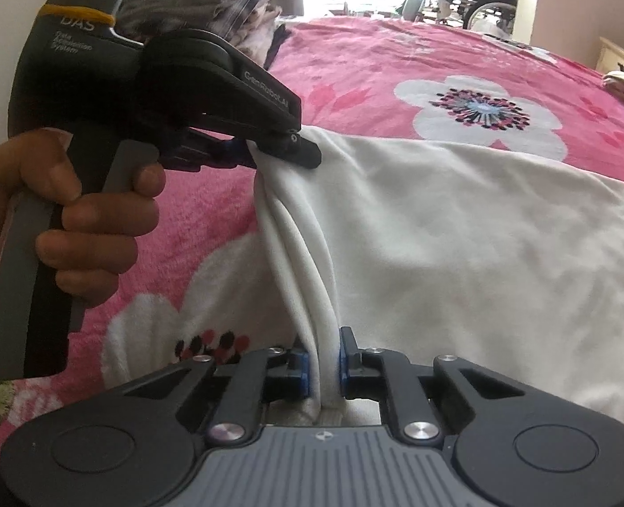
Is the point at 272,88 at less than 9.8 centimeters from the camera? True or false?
false
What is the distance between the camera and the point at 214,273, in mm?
222 millimeters
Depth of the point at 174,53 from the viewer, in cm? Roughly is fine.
10 centimeters
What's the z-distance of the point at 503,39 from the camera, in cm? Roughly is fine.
58 centimeters
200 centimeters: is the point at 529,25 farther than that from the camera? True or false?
false
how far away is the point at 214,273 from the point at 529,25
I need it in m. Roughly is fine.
1.91 meters
